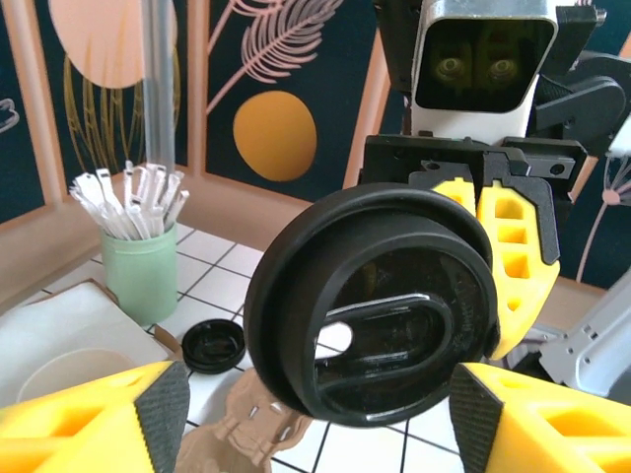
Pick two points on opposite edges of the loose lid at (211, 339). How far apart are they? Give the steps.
Real size ≈ 8.3 cm
Endpoints: (209, 319), (217, 374)
Size in pixels = √((217 − 209)² + (374 − 319)²) = 56 px
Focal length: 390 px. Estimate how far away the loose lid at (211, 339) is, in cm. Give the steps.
Depth = focal length × real size ÷ size in pixels = 390 × 8.3 ÷ 56 = 57.8 cm
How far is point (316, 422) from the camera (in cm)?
50.8
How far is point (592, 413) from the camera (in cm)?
6.8
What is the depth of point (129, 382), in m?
0.080
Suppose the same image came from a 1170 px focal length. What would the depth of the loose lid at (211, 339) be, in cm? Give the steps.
Depth = focal length × real size ÷ size in pixels = 1170 × 8.3 ÷ 56 = 173.4 cm
